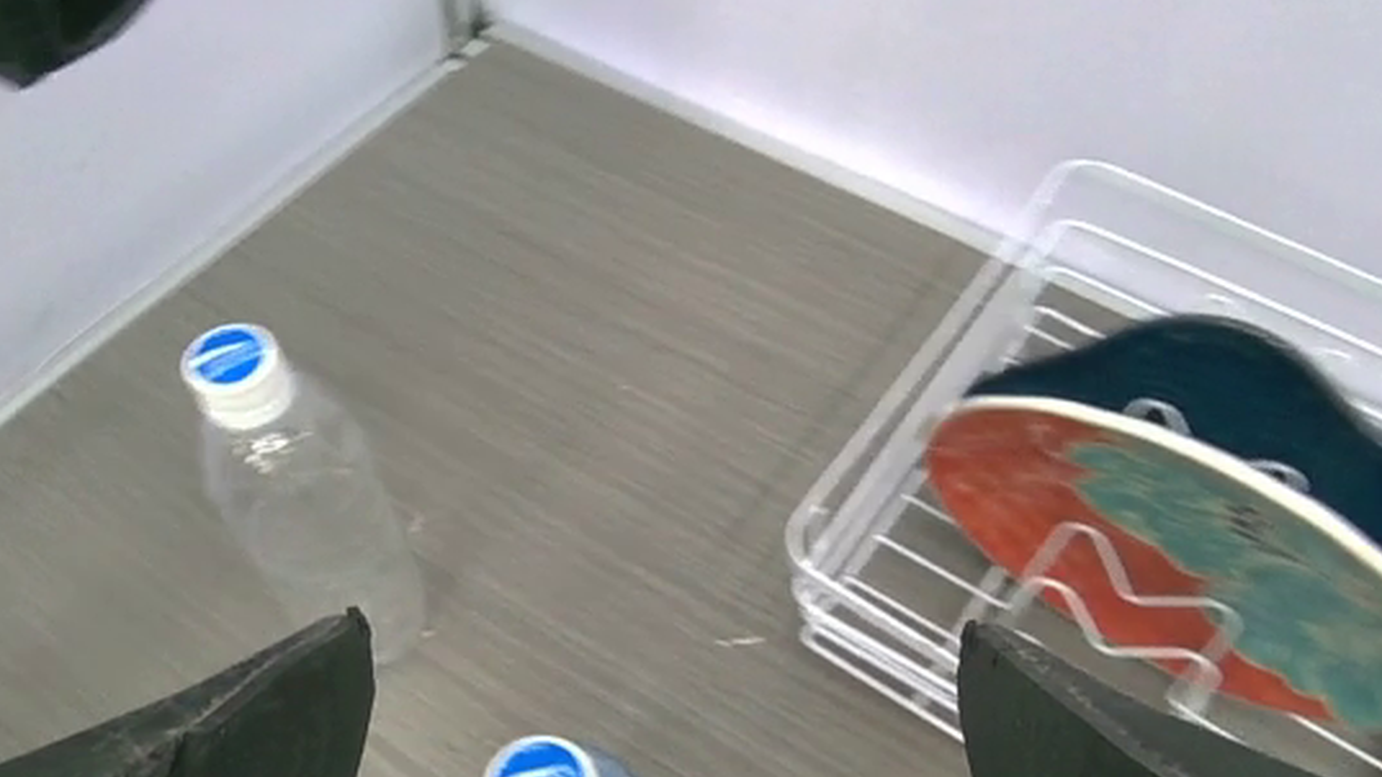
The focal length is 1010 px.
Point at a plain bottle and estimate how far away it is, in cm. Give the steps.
Pixel: (294, 484)
Opposite edges: (238, 533), (369, 455)
Apparent size = √((369 − 238)² + (533 − 455)²) = 152 px
Real size ≈ 5.8 cm
Distance = focal length × real size / apparent size = 1010 × 5.8 / 152 = 38.5 cm
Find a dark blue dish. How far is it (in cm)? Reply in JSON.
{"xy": [1249, 394], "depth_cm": 44.2}
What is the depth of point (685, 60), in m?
0.732
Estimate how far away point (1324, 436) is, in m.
0.430
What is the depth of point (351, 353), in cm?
60.7
